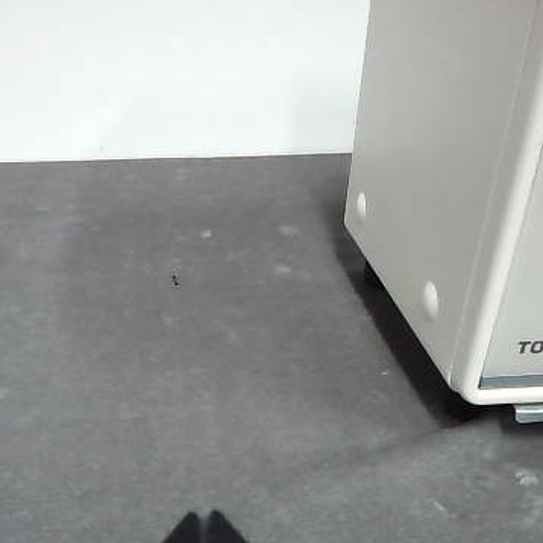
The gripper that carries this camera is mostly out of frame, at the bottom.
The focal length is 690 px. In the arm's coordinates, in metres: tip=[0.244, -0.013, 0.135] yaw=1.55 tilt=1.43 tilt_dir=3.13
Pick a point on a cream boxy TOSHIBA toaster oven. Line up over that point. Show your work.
Cream boxy TOSHIBA toaster oven: at (513, 204)
Spot straight below the gripper: below the image
Gap right in the image: about 0.114 m
Gap up in the image: about 0.162 m
Image right, in the arm's axes = (cos(yaw), sin(yaw)) = (cos(1.55), sin(1.55)) = (0.021, 1.000)
Image up, in the arm's axes = (-sin(yaw), cos(yaw)) = (-1.000, 0.021)
Move = gap right * image right + gap up * image up = 0.114 * (0.021, 1.000) + 0.162 * (-1.000, 0.021) = (-0.160, 0.117) m
Goal = tip + move = (0.244, -0.013) + (-0.160, 0.117) = (0.084, 0.104) m
Distance to move = sqrt((-0.160)^2 + 0.117^2) = 0.198 m
Lined up before the move (within 0.02 m)? 0.198 >= 0.02, so no
